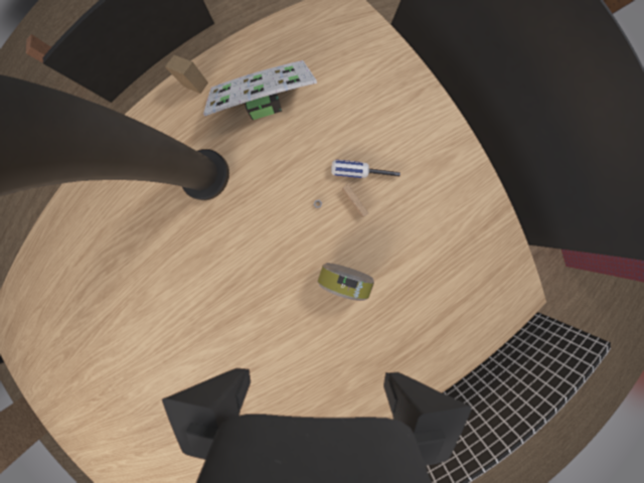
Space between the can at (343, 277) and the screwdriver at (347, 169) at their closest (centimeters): 14.2
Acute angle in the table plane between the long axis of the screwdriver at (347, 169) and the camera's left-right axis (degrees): 4
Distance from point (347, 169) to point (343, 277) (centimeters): 17.2
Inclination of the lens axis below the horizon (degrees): 86
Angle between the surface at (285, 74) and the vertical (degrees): 51
